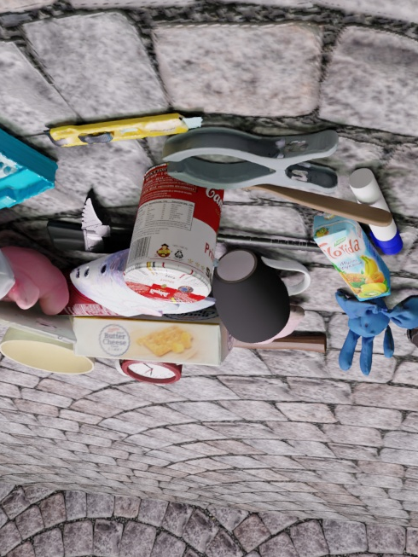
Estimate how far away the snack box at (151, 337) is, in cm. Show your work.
Edge pixels: (74, 341), (232, 342)
Physical size ~ 21.6 cm
Size in the image = sqrt((232 - 74)**2 + (342 - 341)**2) = 158 px
Focal length ~ 780 px
Depth = focal length * physical size / size in the image = 780 * 21.6 / 158 = 106.6 cm
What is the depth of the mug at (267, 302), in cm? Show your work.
Edge pixels: (212, 282), (310, 282)
Physical size ~ 11.7 cm
Size in the image = 310 - 212 = 98 px
Depth = focal length * physical size / size in the image = 780 * 11.7 / 98 = 93.1 cm
